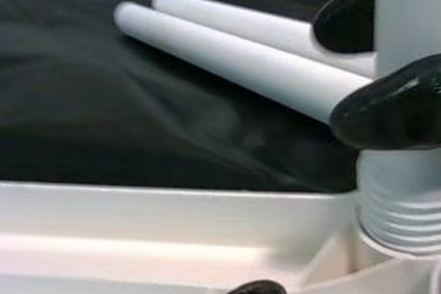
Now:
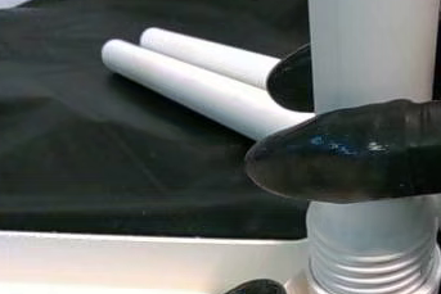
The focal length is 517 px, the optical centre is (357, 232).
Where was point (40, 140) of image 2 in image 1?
[62, 100]
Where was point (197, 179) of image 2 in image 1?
[218, 136]
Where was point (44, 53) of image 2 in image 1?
[57, 16]
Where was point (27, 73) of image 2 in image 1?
[42, 36]
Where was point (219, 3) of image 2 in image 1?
out of view
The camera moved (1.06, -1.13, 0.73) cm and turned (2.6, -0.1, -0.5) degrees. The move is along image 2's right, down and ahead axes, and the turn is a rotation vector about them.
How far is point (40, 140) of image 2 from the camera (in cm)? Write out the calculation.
Same point in image 1: (62, 100)
Lens distortion: too large to triangulate
Estimated depth ≈ 27.9 cm
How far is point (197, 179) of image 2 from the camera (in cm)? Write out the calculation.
Same point in image 1: (218, 136)
Lens distortion: small
With the camera's turn undone = (218, 136) rotated by (-2.6, 0.1, 0.5) degrees = (221, 159)
Disparity in x = 221 - 197 = 24 px
Pixels from centre = 221 - 357 = -136 px
Depth = (focal length · move right - pixels from centre · move ahead) / disparity = (517 · 1.06 - (-136) · 0.73) / 24 = (548.02 - (-99.28)) / 24 = 647.3 / 24 = 27.0 cm
